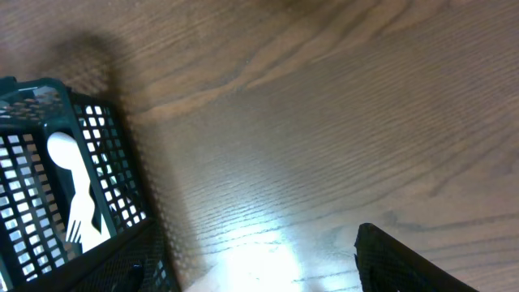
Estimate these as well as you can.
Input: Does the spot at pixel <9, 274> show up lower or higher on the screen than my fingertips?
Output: Lower.
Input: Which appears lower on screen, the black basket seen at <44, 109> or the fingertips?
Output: The fingertips.
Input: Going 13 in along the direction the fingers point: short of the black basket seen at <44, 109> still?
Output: No.
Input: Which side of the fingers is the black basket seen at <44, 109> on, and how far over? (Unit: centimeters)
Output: Left 22.9 cm.
